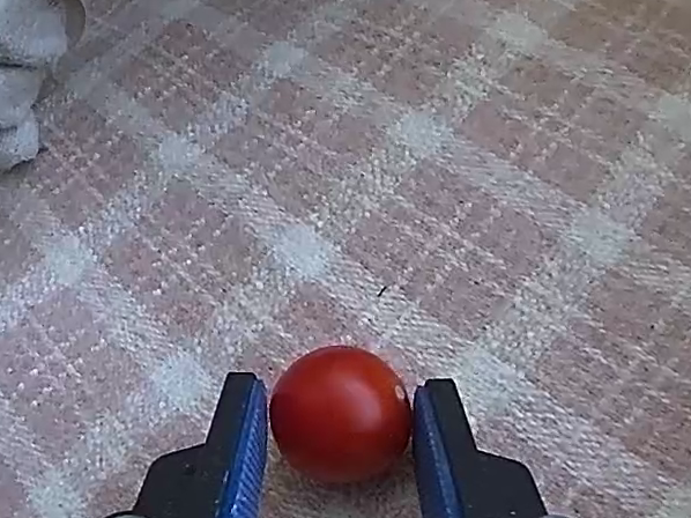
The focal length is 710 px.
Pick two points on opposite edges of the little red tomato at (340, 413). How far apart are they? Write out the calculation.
Physical span ≈ 2.5 cm
Edges: (335, 344), (346, 485)
Apparent span = √((346 − 335)² + (485 − 344)²) = 141 px
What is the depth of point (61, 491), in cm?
13.7
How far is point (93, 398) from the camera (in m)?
0.15
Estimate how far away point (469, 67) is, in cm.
17.2
